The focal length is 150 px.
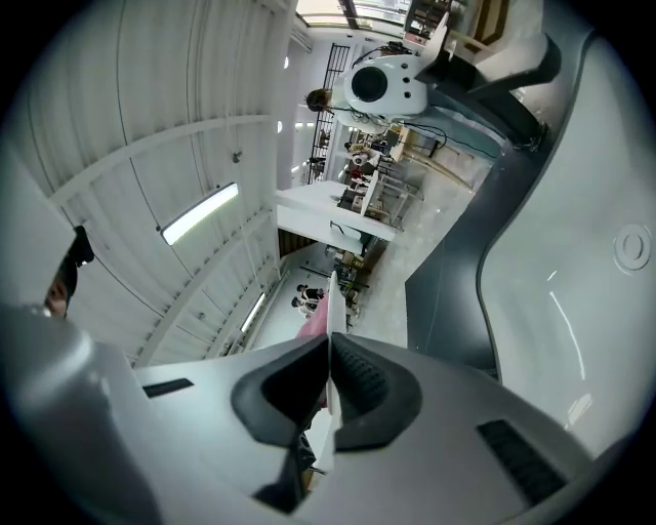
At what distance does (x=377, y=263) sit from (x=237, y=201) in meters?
3.171

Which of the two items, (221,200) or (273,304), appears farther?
(273,304)

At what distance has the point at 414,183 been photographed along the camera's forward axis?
7.430ft

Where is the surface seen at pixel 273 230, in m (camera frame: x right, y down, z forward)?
(-1.421, -0.725, 3.708)

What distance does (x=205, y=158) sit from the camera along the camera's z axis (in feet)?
4.737

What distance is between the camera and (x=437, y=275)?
27.8cm

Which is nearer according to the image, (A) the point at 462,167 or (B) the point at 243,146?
(A) the point at 462,167

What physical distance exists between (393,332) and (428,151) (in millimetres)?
2097

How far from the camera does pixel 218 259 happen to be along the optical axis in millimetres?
2273

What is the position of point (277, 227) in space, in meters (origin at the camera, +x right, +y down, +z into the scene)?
(-1.338, -0.814, 3.771)

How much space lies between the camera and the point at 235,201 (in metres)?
2.373

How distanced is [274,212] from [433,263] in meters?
3.617

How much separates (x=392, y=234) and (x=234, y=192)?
276.7cm

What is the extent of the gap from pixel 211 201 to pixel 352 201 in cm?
288.2

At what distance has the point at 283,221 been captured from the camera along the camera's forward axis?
3843 mm

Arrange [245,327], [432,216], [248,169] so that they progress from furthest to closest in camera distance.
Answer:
[245,327]
[248,169]
[432,216]

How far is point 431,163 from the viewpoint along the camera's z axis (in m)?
1.042

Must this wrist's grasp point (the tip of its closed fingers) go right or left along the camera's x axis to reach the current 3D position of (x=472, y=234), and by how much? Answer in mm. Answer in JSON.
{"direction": "right", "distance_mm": 248}

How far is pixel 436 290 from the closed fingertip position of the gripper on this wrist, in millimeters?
267

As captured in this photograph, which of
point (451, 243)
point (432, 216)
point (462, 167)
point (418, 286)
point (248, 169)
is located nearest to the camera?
point (451, 243)

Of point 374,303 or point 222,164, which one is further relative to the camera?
point 374,303

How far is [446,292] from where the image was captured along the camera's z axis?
23.5cm

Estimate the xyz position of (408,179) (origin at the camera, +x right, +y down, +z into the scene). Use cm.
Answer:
(133.2, -134.5, 229.5)

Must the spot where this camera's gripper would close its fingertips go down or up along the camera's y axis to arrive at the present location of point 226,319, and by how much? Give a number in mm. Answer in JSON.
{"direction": "down", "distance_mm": 1383}

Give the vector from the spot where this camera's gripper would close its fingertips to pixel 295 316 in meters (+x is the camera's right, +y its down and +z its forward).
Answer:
(-0.993, 1.622, 4.204)

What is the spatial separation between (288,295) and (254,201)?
2.812 metres

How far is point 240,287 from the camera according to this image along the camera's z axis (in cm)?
346.6
